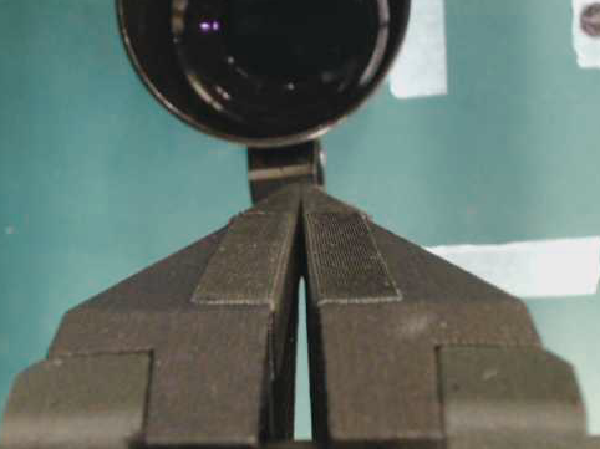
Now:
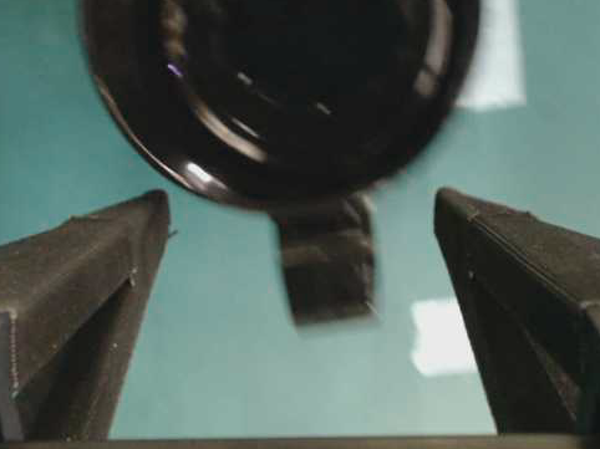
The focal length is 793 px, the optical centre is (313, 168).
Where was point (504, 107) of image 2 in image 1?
[433, 97]
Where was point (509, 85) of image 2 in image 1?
[438, 80]
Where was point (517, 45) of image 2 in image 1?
[445, 49]
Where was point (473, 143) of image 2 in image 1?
[407, 125]
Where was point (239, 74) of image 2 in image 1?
[225, 57]
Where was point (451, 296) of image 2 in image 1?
hidden
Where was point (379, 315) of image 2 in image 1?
hidden
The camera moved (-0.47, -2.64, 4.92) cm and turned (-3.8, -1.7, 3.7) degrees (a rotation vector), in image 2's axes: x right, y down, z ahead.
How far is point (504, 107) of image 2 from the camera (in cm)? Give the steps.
In image 1: (433, 97)
Lens distortion: small
Without the rotation = (433, 97) rotated by (3.8, 1.7, -3.7) degrees = (452, 35)
Shift in y = 35 - 107 = -72 px
Pixels from centre = 35 - 168 = -133 px
Depth = (focal length × move down - pixels from centre × move ahead) / shift = (793 × (-2.64) - (-133) × 4.92) / (-72) = (-2093.52 - (-654.36)) / (-72) = -1439.16 / (-72) = 20.0 cm
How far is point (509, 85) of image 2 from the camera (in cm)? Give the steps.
In image 1: (438, 80)
Lens distortion: small
Without the rotation = (438, 80) rotated by (3.8, 1.7, -3.7) degrees = (456, 17)
Shift in y = 17 - 85 = -68 px
Pixels from centre = 17 - 168 = -151 px
Depth = (focal length × move down - pixels from centre × move ahead) / shift = (793 × (-2.64) - (-151) × 4.92) / (-68) = (-2093.52 - (-742.92)) / (-68) = -1350.6 / (-68) = 19.9 cm
